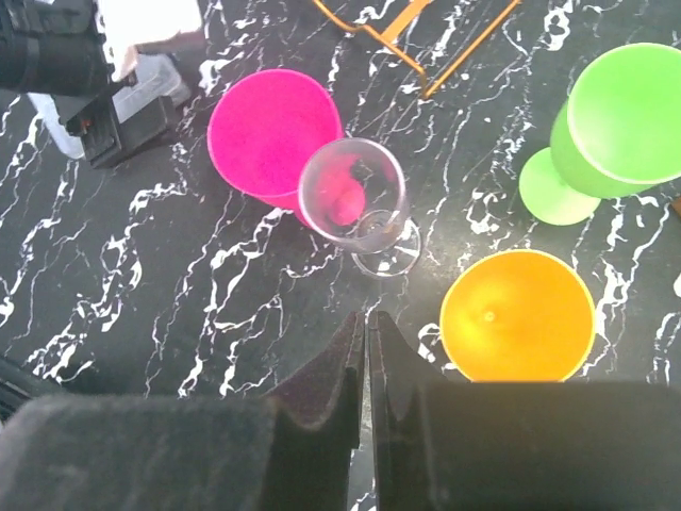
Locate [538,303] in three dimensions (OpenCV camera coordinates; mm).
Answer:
(134, 33, 302)

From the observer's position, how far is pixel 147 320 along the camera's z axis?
472 millimetres

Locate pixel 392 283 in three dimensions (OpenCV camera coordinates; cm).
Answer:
(4.9, 2.7, 43.2)

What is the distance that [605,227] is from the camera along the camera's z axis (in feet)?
1.319

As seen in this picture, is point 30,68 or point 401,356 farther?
point 30,68

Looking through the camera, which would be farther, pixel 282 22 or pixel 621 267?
pixel 282 22

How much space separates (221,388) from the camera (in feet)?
1.479

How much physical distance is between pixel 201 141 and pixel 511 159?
309mm

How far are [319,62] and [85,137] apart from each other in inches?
8.92

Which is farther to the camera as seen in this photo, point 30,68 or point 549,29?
point 549,29

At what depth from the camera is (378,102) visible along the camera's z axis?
453mm

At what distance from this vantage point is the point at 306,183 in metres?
0.237

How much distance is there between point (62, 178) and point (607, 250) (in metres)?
0.551

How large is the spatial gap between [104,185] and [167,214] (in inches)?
3.09

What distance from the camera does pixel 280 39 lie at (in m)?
0.479

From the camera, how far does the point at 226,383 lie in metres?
0.450

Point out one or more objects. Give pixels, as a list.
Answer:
- orange glass (516, 315)
- green glass (644, 112)
- clear glass (354, 197)

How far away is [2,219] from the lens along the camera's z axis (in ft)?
1.687
